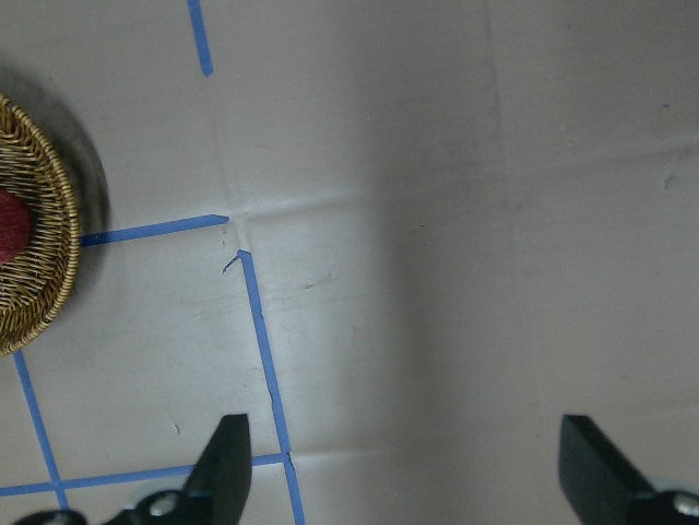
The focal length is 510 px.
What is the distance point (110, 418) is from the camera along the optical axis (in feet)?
1.619

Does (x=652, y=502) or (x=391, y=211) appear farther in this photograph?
(x=391, y=211)

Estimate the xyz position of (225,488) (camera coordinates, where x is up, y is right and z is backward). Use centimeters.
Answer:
(-5.1, -3.0, -11.5)

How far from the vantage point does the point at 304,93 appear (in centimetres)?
42.7

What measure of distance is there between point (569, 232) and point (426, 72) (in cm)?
18.3

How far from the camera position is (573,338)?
460 millimetres

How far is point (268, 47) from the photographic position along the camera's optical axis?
42.0 cm

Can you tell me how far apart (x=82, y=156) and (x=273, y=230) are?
7.00 inches

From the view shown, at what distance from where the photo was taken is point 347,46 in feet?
1.371

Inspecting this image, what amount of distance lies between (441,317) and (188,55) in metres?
0.312

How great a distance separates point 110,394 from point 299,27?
0.377 metres

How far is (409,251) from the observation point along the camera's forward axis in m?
0.450

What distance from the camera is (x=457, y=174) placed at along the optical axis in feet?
1.427

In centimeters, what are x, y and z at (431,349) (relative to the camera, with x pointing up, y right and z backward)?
(-8.0, 6.7, -46.6)

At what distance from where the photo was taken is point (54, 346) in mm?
481

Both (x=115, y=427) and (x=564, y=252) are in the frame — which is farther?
(x=115, y=427)

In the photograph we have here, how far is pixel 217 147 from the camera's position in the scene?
43.8cm

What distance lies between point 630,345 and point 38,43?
0.576 metres

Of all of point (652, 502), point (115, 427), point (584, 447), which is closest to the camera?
point (652, 502)

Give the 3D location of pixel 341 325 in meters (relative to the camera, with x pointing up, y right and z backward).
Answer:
(-0.058, -0.016, -0.466)

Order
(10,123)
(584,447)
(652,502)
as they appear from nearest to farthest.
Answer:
(652,502) → (584,447) → (10,123)

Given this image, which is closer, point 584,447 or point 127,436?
point 584,447

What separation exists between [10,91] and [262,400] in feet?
1.148
